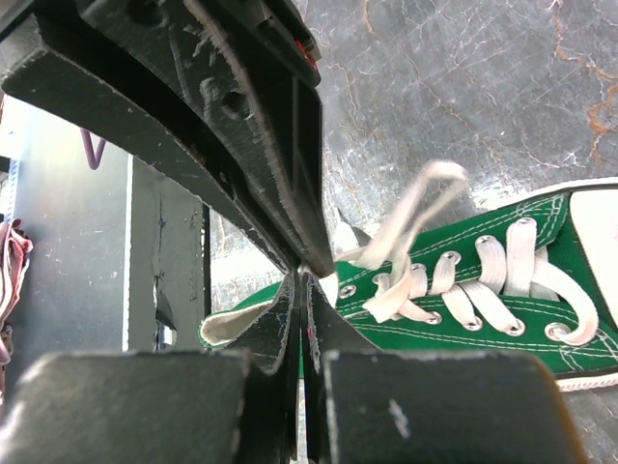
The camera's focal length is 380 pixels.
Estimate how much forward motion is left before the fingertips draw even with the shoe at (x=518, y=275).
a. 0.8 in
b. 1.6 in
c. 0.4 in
c
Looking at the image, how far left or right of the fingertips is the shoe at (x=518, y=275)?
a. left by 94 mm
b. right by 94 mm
b
